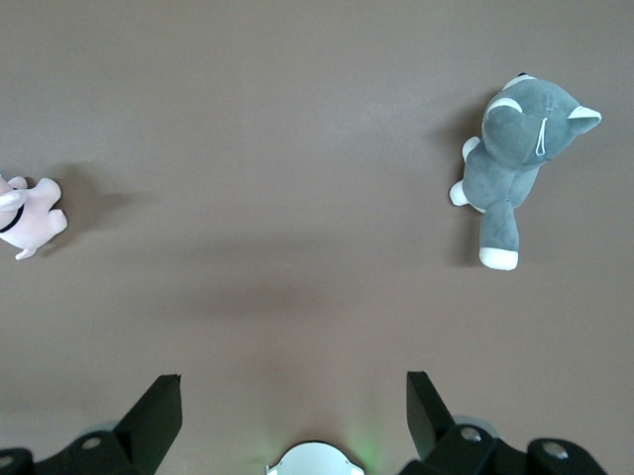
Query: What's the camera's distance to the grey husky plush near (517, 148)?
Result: 493 mm
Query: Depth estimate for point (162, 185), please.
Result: 657 mm
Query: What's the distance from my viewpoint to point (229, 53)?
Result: 613 mm
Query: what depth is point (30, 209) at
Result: 611 mm
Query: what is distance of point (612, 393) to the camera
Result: 693 mm
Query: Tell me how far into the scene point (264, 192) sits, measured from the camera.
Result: 652 mm
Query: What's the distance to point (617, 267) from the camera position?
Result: 651 mm
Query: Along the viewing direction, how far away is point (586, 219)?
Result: 637 mm
